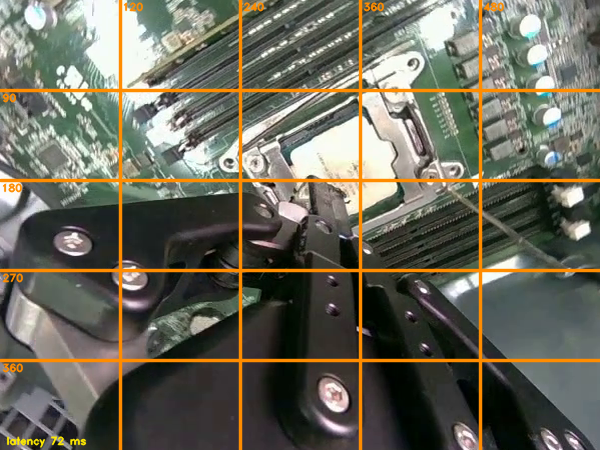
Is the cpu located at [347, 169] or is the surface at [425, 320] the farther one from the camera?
cpu located at [347, 169]
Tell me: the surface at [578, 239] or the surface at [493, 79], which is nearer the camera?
surface at [493, 79]
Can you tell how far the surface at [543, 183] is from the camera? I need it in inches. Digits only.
7.3
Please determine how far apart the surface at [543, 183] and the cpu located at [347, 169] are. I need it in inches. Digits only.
3.6
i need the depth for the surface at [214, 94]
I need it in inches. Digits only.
6.9
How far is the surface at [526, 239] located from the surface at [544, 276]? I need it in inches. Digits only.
0.8
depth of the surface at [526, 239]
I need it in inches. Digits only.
8.4
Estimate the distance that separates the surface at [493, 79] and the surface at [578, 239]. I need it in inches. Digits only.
4.0
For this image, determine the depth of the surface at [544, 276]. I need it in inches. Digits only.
8.1
